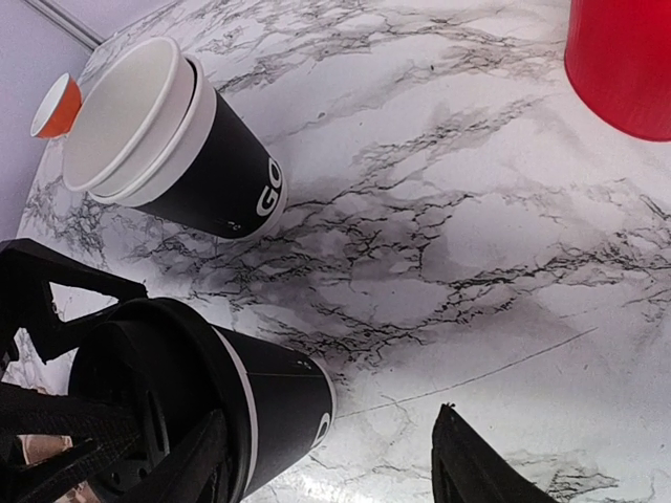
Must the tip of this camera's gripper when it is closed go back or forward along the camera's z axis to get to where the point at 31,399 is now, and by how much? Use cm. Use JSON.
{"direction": "back", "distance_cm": 2.3}

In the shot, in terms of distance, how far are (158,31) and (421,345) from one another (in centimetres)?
54.0

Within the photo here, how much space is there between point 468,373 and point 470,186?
4.06 inches

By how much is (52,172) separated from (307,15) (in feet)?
1.528

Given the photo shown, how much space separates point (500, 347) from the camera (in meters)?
0.164

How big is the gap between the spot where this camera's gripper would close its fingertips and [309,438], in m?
0.064

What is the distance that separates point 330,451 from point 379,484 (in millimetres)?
34

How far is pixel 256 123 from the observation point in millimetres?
277

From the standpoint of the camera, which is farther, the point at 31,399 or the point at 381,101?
the point at 381,101

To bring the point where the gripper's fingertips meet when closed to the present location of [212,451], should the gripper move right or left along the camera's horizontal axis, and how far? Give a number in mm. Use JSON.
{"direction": "left", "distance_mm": 30}

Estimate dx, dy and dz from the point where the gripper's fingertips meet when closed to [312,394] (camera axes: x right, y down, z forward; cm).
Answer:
(-0.7, 1.3, 5.9)

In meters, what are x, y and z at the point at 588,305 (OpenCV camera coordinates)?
(0.134, 0.029, 0.150)

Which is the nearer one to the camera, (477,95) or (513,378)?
(513,378)

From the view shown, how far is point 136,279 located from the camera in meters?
0.288

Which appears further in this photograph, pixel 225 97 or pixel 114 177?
pixel 225 97

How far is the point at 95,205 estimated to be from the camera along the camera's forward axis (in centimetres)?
35.7

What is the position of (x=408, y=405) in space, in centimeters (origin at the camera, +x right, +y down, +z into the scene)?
(4.3, 8.2, 17.5)

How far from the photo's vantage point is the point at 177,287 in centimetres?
26.4

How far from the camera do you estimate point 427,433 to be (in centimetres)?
16.7

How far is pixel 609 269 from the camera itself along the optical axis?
149mm

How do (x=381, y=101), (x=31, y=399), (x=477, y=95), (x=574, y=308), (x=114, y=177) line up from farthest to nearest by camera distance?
(x=381, y=101)
(x=477, y=95)
(x=574, y=308)
(x=114, y=177)
(x=31, y=399)

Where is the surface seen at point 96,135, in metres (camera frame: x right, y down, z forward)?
(-0.111, -0.055, 0.145)

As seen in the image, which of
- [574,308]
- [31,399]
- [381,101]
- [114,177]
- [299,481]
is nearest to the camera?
[31,399]

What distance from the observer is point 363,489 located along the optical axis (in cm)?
17.0

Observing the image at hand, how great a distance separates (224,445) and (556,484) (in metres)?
0.164

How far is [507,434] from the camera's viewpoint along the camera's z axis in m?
0.150

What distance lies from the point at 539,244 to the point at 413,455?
0.130 meters
